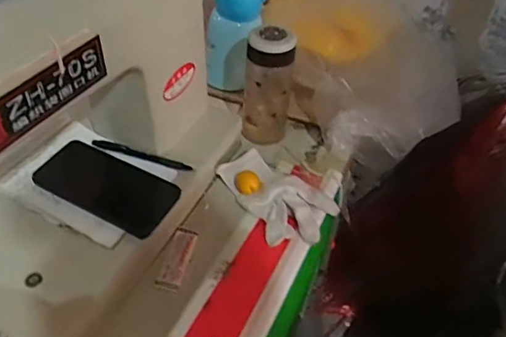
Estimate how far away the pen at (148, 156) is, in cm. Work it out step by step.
Edge pixels: (92, 140), (192, 169)
Physical span parallel to the image plane ≈ 13.3 cm
Span in pixels = √((192 − 92)² + (169 − 140)²) = 104 px
Focal length ≈ 480 px
Distance = focal length × physical span / span in pixels = 480 × 13.3 / 104 = 61.4 cm
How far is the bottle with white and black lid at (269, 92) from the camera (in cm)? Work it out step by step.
Edge pixels: (273, 25), (264, 145)
Physical span parallel to the image plane ≈ 17.2 cm
Span in pixels = √((273 − 264)² + (145 − 25)²) = 120 px
Distance = focal length × physical span / span in pixels = 480 × 17.2 / 120 = 68.8 cm
